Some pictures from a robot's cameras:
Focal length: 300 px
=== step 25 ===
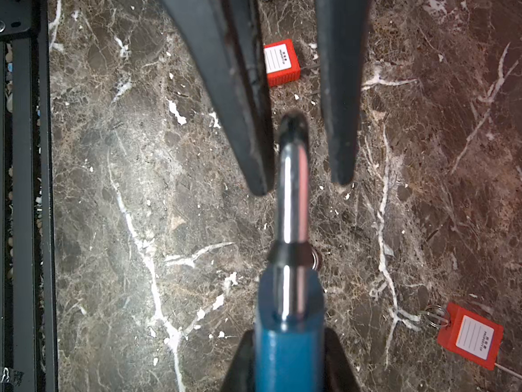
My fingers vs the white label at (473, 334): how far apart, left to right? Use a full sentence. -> To line the gripper up with the white label at (473, 334), it needs to move 17.7 cm right.
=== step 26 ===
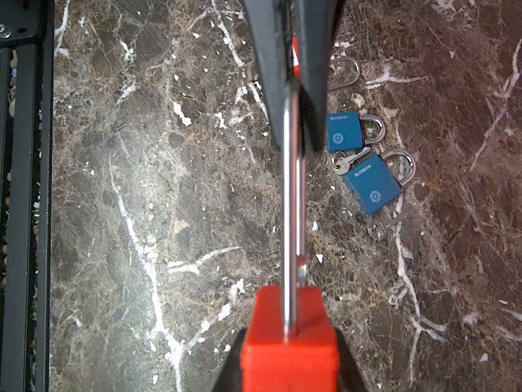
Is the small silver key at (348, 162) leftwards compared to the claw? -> No.
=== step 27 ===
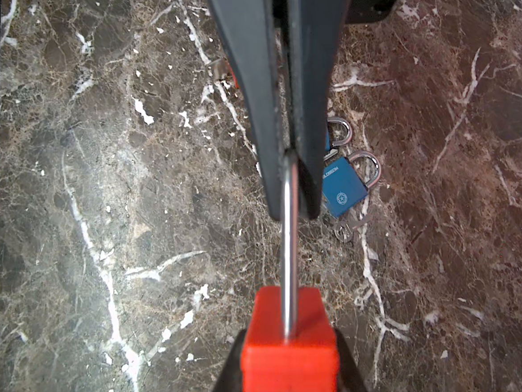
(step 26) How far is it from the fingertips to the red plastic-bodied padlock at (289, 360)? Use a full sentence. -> The gap between the jaw tips and the red plastic-bodied padlock at (289, 360) is about 2.9 cm.
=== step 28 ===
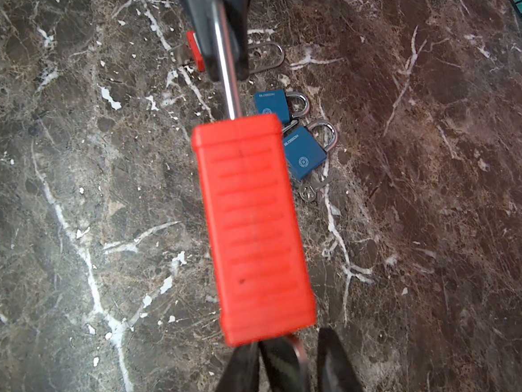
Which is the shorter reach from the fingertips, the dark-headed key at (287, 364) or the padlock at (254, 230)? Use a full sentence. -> The fingertips lie closer to one of the dark-headed key at (287, 364) and the padlock at (254, 230): the dark-headed key.
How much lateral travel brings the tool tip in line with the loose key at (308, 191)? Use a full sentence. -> Measured sideways from the fingers, the position of the loose key at (308, 191) is 2.8 cm right.
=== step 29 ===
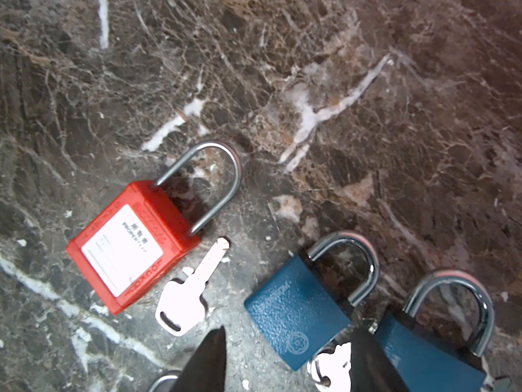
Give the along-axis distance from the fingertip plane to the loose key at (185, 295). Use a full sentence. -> The axial distance from the jaws to the loose key at (185, 295) is 4.9 cm.
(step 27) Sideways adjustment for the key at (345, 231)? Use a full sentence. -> Compared with the fingertips, the key at (345, 231) sits off to the side by 6.2 cm right.
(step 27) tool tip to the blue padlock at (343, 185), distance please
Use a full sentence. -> The distance separating the blue padlock at (343, 185) from the fingertips is 21.0 cm.
